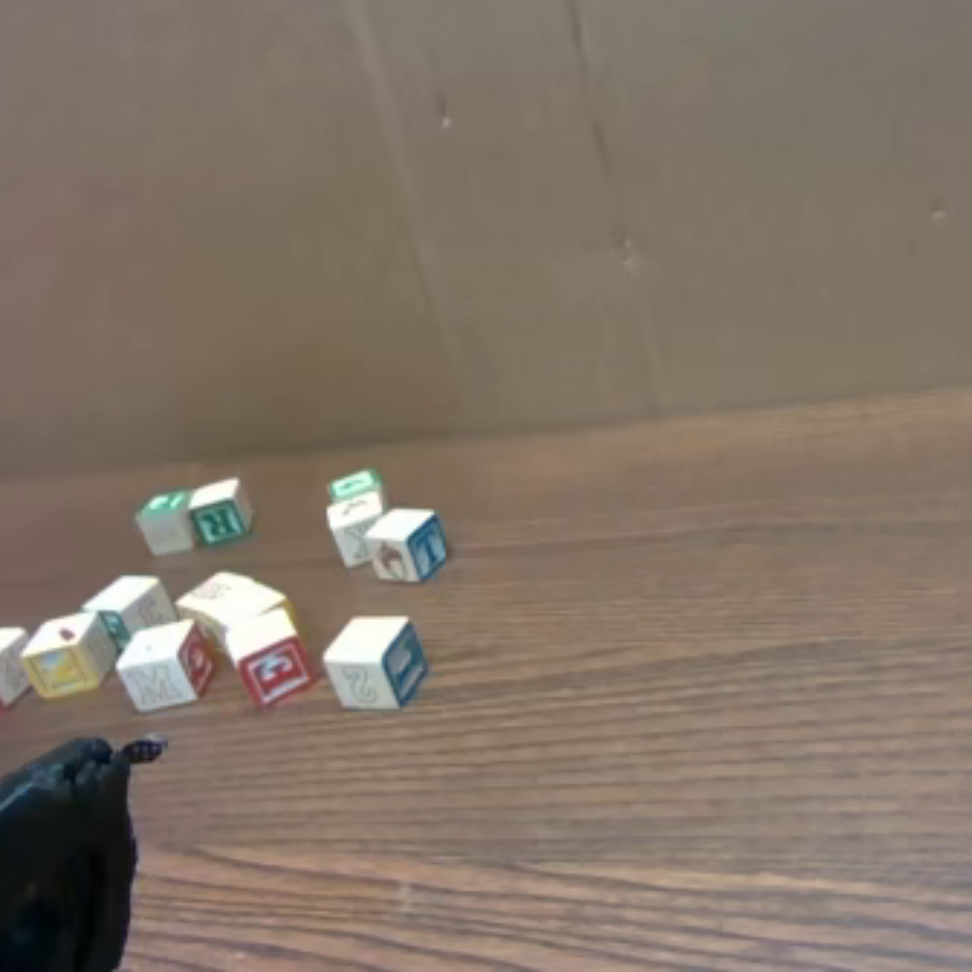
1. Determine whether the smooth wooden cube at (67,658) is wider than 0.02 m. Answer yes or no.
Yes
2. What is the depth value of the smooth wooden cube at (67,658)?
0.479 m
